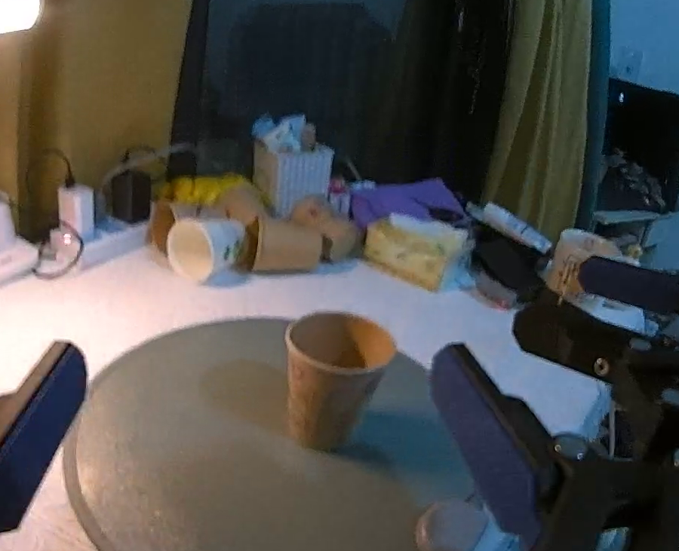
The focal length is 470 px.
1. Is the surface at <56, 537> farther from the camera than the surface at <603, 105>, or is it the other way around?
That's the surface at <603, 105>.
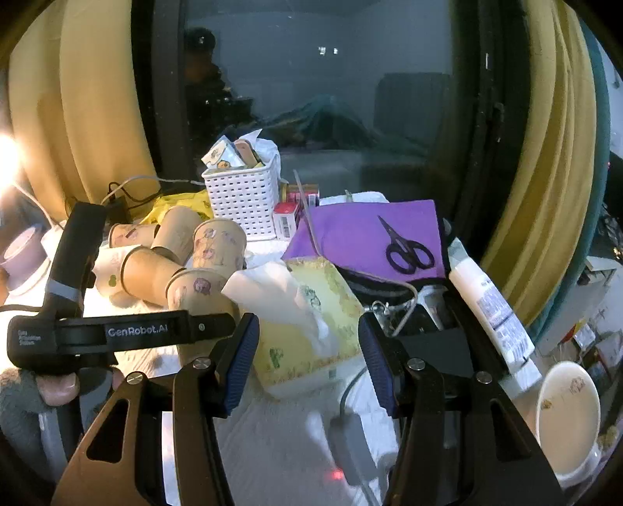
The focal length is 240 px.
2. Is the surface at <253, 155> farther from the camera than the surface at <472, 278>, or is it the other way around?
That's the surface at <253, 155>.
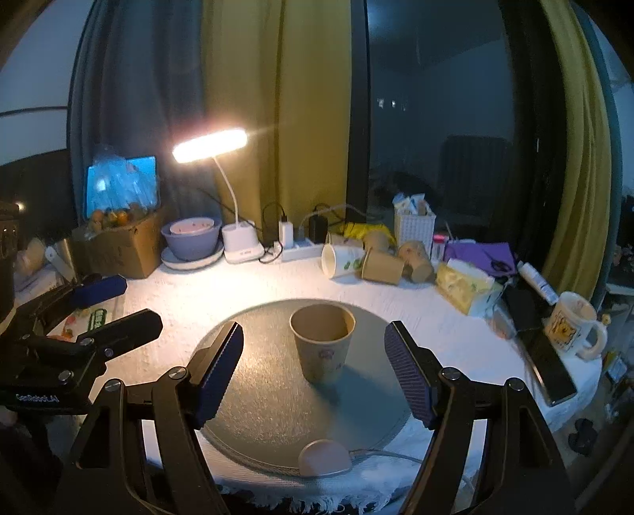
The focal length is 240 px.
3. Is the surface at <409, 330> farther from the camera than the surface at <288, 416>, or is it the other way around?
That's the surface at <409, 330>.
